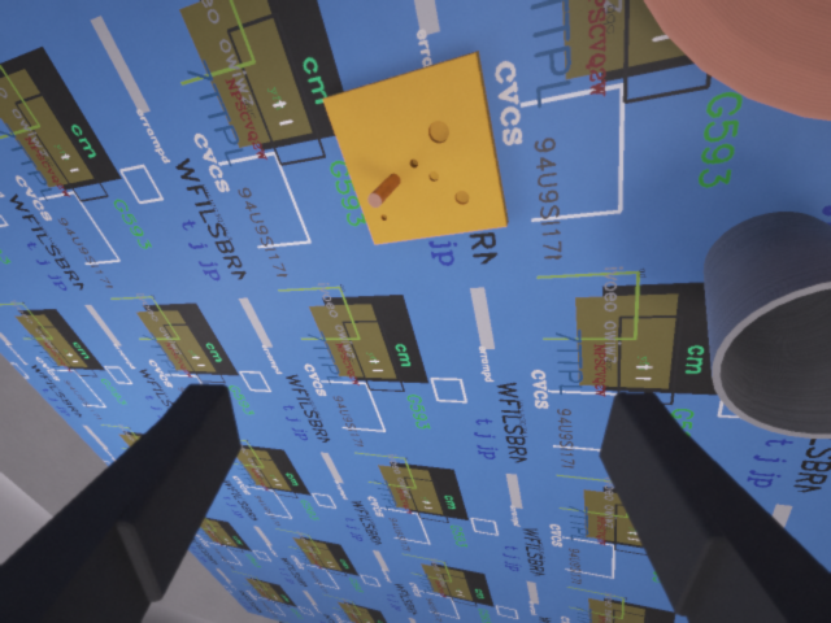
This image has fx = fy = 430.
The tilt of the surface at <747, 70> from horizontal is 25 degrees.
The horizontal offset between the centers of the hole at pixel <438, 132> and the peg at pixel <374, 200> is 4.0 cm.
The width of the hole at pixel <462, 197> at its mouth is 0.9 cm.
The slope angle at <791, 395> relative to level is 81 degrees.
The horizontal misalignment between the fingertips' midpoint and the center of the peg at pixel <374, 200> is 6.9 cm.
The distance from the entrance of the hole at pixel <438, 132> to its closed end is 0.4 cm.
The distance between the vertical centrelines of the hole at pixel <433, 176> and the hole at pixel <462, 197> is 2.1 cm.
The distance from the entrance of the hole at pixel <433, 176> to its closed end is 0.3 cm.
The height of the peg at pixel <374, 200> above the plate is 3.3 cm.
